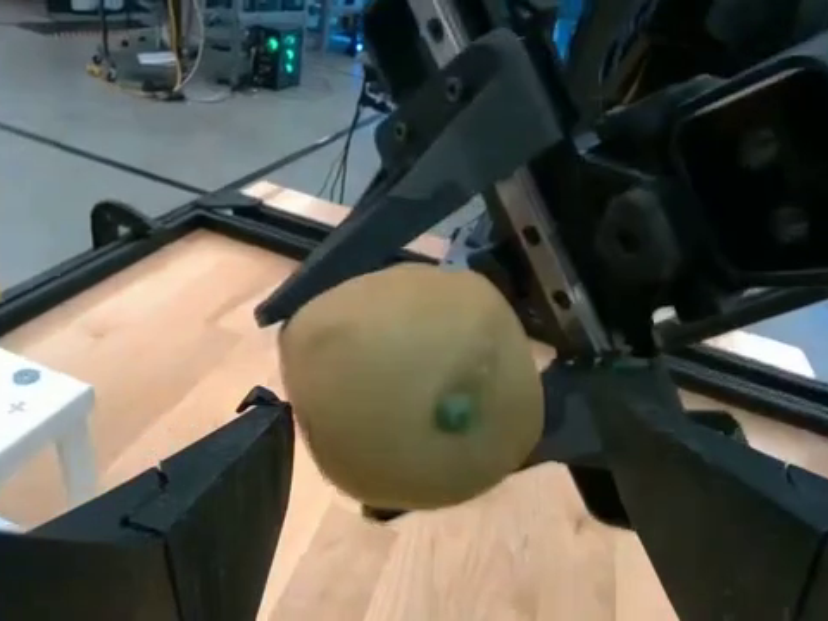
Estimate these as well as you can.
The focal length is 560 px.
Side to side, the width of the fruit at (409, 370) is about 4.2 cm.
